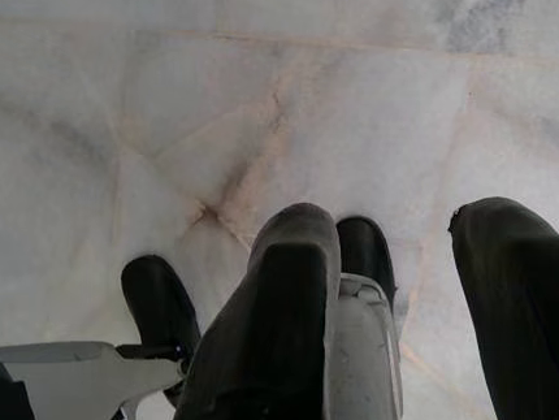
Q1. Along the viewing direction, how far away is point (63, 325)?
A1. 72.0 cm, roughly.

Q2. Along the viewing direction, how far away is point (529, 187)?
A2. 60.6 cm, roughly.

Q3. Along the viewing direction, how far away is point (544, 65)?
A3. 59.2 cm, roughly.

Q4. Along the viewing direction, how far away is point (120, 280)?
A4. 70.1 cm, roughly.

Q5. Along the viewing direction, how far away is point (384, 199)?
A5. 63.3 cm, roughly.

